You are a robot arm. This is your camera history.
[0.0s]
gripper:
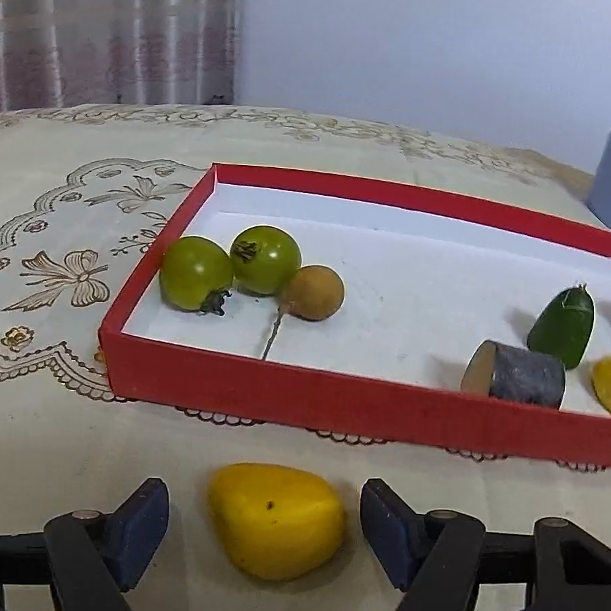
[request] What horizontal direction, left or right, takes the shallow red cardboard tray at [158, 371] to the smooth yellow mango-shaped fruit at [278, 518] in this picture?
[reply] right
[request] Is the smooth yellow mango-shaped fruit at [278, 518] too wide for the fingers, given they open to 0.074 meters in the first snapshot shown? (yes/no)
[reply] no
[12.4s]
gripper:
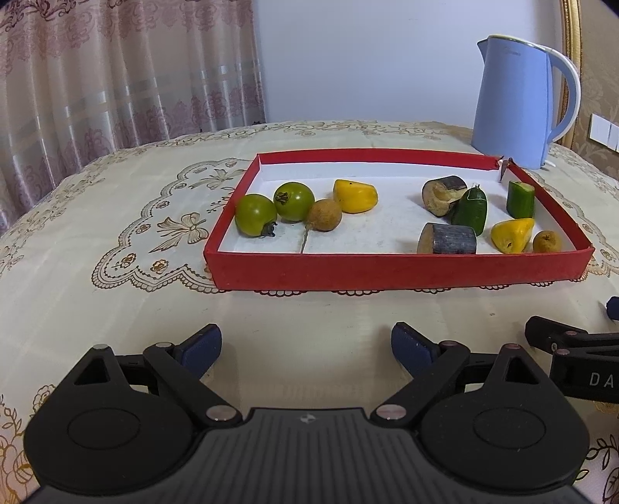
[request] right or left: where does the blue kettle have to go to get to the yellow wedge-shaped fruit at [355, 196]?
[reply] left
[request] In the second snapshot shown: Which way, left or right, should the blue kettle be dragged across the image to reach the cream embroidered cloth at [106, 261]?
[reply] left
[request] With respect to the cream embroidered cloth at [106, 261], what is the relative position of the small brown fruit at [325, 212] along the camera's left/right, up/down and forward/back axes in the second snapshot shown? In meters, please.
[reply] right: 0.211 meters, then up: 0.039 meters, then back: 0.006 meters
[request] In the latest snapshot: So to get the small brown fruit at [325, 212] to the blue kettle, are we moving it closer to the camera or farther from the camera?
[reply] farther
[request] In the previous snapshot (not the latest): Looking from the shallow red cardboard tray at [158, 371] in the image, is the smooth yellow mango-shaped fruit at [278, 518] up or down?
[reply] down
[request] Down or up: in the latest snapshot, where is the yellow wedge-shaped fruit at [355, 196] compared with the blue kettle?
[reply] down
